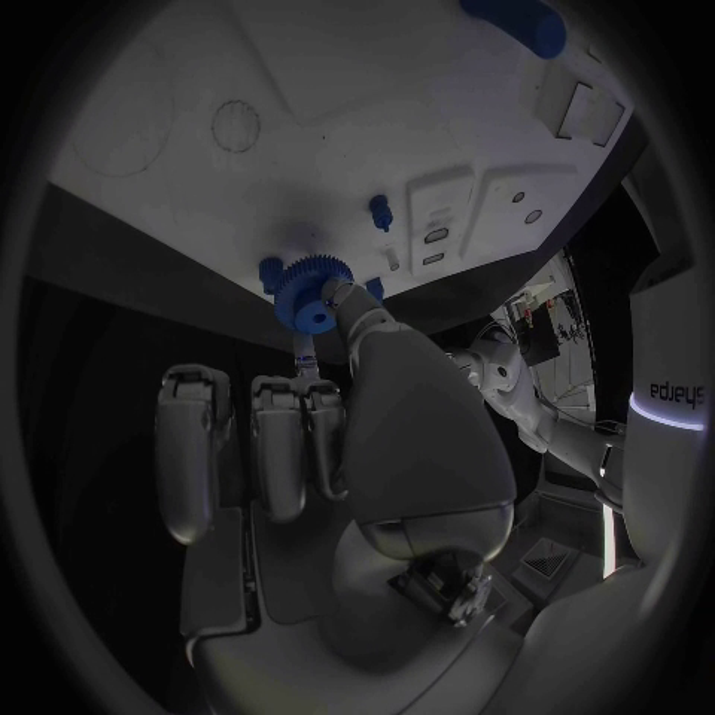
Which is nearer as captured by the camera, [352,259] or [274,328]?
[352,259]

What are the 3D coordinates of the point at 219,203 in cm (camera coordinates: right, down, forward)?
(-8.1, -7.5, 9.2)

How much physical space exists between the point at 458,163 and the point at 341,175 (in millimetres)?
82

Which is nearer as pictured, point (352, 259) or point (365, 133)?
point (365, 133)

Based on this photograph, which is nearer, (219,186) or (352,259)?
(219,186)

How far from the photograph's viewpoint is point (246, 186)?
0.297 feet

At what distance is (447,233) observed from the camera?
164 mm

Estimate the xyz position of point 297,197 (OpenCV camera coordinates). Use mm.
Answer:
(-36, -83, 110)

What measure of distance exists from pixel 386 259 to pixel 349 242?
0.055 m

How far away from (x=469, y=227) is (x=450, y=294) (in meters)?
0.190

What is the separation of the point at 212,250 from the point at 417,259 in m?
0.193

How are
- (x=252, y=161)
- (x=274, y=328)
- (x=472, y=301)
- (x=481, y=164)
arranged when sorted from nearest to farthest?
(x=252, y=161), (x=481, y=164), (x=274, y=328), (x=472, y=301)

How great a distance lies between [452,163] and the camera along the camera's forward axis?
0.338 ft

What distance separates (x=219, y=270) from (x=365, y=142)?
0.451 ft

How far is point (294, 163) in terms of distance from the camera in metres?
0.089

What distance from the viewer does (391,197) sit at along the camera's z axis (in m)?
0.128

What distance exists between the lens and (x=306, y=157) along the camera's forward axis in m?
0.088

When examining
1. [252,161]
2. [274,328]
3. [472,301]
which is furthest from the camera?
[472,301]

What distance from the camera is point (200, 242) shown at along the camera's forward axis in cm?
10.9

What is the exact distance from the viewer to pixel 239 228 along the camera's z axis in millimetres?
115

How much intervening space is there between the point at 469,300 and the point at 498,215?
11.31 inches

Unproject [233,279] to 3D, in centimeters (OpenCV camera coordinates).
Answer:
(-10.9, -5.7, 15.8)

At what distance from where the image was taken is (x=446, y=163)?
0.103 meters
